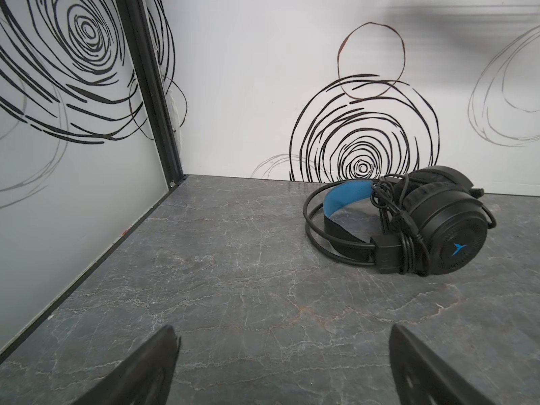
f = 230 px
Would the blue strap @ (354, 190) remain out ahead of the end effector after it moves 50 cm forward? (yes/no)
no

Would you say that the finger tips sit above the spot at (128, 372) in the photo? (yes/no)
Yes.

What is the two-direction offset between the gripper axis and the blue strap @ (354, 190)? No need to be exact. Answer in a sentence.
To line the gripper up with the blue strap @ (354, 190) in its own frame, it should move 0.12 m to the right and 0.06 m down.

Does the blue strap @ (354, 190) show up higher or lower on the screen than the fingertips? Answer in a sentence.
The blue strap @ (354, 190) is higher in the picture.

